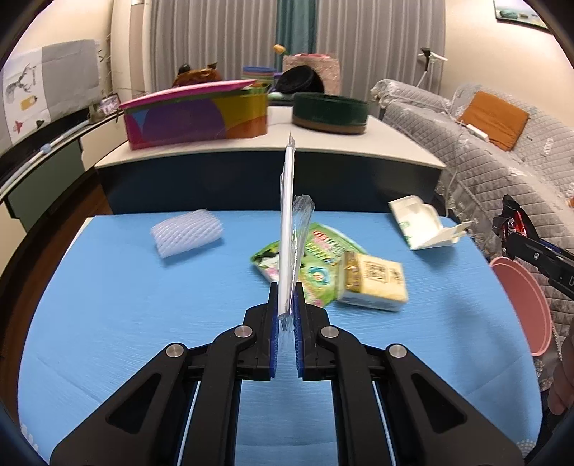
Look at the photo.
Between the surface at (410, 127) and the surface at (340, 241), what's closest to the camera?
the surface at (340, 241)
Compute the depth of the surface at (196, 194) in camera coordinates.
12 in
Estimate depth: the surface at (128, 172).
11 in
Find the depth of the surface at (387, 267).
8 in
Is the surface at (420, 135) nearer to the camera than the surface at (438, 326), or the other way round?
the surface at (438, 326)
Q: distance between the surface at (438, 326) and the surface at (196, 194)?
14 in
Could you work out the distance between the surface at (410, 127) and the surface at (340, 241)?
48 in
